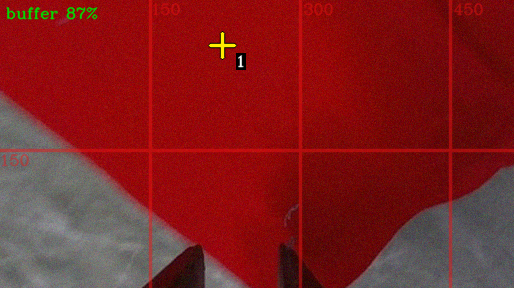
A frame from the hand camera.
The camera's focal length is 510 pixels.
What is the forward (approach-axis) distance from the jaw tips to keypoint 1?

Measured along the approach axis, the fingertips are short of keypoint 1 by 2.3 in.

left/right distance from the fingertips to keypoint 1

The TCP must translate sideways to align with keypoint 1, by 0.2 in to the left.

